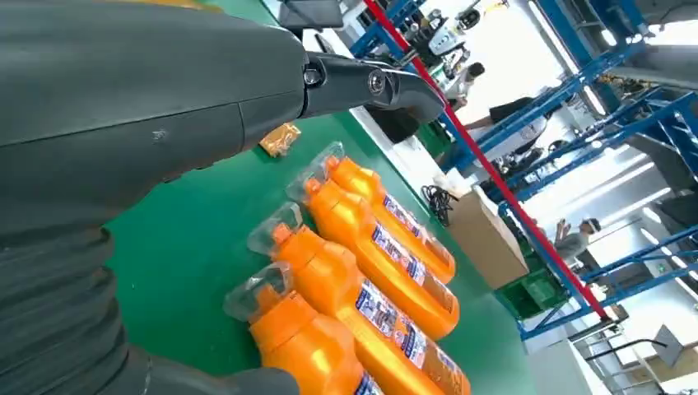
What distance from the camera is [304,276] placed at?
0.325 meters

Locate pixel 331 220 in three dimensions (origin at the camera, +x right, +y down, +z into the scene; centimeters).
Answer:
(-2.7, 2.5, 42.9)

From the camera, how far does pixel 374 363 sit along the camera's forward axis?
0.316 m

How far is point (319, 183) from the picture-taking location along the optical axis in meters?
0.439

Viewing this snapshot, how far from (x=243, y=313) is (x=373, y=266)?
0.614 ft

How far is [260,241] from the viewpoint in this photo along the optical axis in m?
0.337

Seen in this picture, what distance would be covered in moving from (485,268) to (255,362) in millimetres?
751

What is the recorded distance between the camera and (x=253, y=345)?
11.54 inches

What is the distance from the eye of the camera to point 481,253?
89.9 cm

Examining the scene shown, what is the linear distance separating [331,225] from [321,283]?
117 mm

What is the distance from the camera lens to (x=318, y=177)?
1.452 feet

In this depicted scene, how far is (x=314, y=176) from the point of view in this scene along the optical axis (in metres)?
0.443

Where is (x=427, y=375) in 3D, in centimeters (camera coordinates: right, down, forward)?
(7.1, 17.0, 34.0)

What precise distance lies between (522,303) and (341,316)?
2.586 meters

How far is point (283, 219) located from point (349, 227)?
0.350 ft

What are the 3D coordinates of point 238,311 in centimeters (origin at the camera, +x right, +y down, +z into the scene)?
(-9.0, 8.7, 27.4)

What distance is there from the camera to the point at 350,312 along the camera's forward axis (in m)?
0.323
